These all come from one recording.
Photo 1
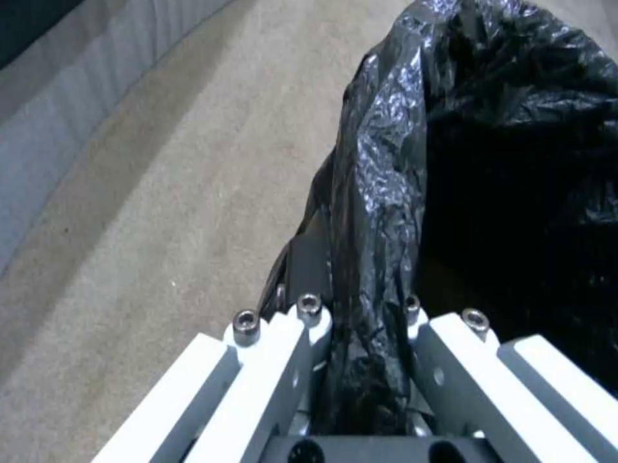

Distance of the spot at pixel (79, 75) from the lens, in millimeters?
444 millimetres

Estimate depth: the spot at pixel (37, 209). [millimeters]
445 millimetres

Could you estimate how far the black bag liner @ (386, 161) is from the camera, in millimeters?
108 millimetres

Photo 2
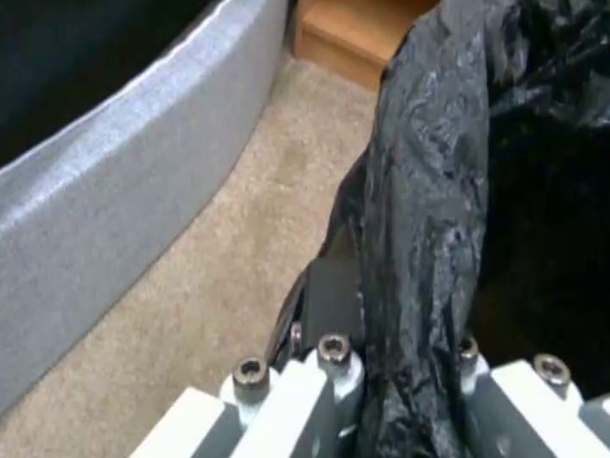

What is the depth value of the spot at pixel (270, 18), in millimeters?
694 millimetres

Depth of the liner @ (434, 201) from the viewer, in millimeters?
105 millimetres

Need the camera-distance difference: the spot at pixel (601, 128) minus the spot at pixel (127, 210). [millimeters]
-328 millimetres

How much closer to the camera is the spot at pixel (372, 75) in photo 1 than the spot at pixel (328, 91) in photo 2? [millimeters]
708 millimetres

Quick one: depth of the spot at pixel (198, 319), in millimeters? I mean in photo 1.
441 millimetres

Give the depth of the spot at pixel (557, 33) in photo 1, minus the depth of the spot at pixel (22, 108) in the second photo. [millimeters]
-240 millimetres

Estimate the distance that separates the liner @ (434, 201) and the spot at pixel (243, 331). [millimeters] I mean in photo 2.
470 millimetres

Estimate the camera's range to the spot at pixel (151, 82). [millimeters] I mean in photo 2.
494 millimetres

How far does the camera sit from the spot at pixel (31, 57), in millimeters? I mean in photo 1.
383 millimetres

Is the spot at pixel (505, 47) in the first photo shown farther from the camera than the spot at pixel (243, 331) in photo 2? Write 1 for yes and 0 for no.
0

